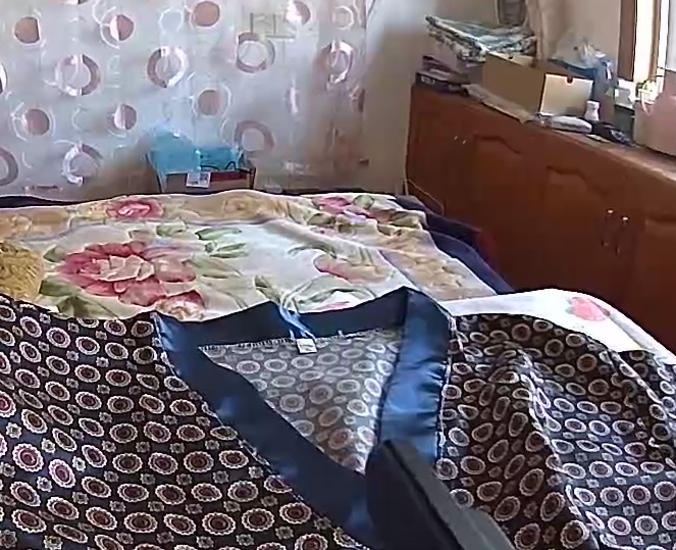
How far away does the surface at <189, 383> sit from the point where this was shot? Reply in plain English. From where the picture was taken, the surface at <189, 383> is about 39 centimeters away.
Does the photo show a floral blanket? yes
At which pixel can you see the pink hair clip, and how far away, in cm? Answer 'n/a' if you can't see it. n/a
